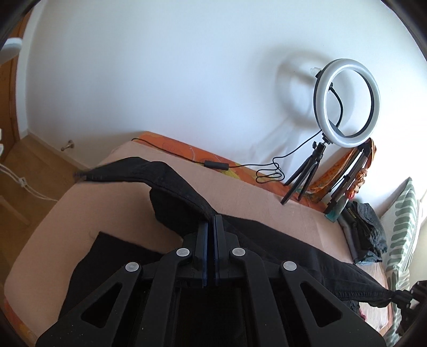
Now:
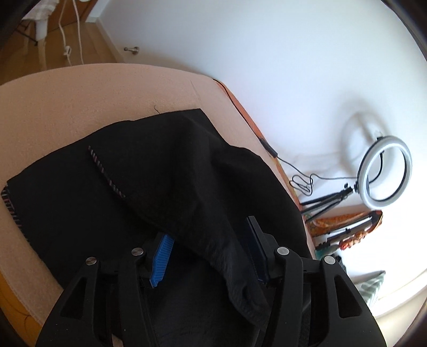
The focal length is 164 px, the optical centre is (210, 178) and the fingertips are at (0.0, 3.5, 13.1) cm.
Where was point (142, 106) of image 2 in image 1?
[82, 240]
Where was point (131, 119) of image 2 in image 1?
[83, 258]
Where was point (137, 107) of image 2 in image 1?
[79, 245]
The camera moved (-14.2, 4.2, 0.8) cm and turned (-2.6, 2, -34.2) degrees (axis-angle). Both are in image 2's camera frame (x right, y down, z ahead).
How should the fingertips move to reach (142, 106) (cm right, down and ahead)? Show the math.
Same point in image 1: (82, 240)
Lens distortion: too large to triangulate
Depth by eye: about 16.5 cm
Right of the camera: about -7.9 cm
Down from the camera: about -8.3 cm
From the fingertips = (right, down, depth) - fingertips = (-7.9, -8.3, 16.5) - (0.0, 3.5, 13.1) = (-7.9, -11.8, 3.4) cm
Would closing now pinch that exact spot? no
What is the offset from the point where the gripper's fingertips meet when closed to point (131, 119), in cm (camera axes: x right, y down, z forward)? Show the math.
Same point in image 1: (83, 258)
Lens distortion: too large to triangulate
Depth by eye: about 14.6 cm
Right of the camera: about -8.1 cm
Down from the camera: about -6.0 cm
From the fingertips = (right, down, depth) - fingertips = (-8.1, -6.0, 14.6) - (0.0, 3.5, 13.1) = (-8.1, -9.5, 1.5) cm
Would closing now pinch that exact spot? no
